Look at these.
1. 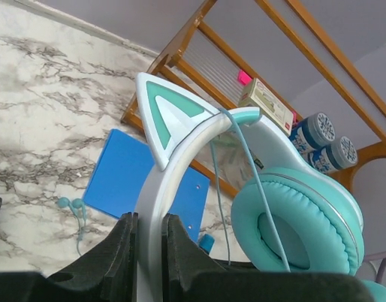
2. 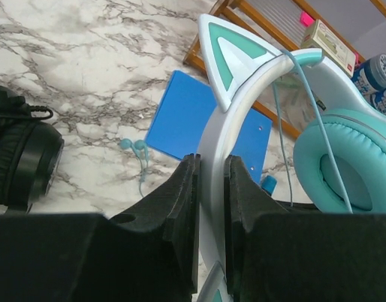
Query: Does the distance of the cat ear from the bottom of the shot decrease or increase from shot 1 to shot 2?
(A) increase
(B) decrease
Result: (A)
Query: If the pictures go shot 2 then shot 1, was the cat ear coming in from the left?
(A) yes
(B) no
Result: (B)
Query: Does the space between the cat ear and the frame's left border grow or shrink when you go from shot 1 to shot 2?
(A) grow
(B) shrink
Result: (A)
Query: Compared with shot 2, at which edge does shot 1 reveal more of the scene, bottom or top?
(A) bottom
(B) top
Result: (B)
